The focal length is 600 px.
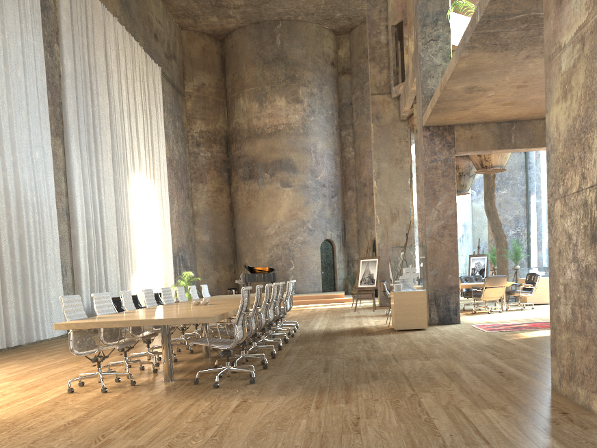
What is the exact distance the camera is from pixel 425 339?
30.5 ft

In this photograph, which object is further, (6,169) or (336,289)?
(336,289)

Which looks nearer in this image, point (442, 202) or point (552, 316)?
point (552, 316)

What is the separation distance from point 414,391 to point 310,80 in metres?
22.3

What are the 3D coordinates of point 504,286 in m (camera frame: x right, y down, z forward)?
(4.80, 1.43, 13.82)

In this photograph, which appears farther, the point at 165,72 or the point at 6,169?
the point at 165,72

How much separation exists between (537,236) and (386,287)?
1720cm

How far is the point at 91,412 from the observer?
5.15m

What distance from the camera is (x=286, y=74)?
26071 millimetres

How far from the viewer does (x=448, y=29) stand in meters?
12.1

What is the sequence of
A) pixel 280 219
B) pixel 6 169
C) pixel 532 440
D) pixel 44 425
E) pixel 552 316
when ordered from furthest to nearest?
pixel 280 219 → pixel 6 169 → pixel 552 316 → pixel 44 425 → pixel 532 440

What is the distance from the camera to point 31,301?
1202cm

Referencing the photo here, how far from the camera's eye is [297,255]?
2543cm

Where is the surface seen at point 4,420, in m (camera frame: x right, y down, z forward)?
(-2.52, 1.67, 5.04)

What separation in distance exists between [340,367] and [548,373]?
7.58 ft

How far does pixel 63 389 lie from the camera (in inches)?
254

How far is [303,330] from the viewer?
1208 cm

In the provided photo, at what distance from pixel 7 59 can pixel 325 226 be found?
1569cm

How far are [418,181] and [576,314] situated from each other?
15.6 m

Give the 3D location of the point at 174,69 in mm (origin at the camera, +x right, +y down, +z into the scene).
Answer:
(-4868, -5997, 25186)

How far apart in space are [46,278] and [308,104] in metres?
15.8

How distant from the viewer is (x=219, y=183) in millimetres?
27042

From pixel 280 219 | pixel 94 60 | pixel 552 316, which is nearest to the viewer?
pixel 552 316
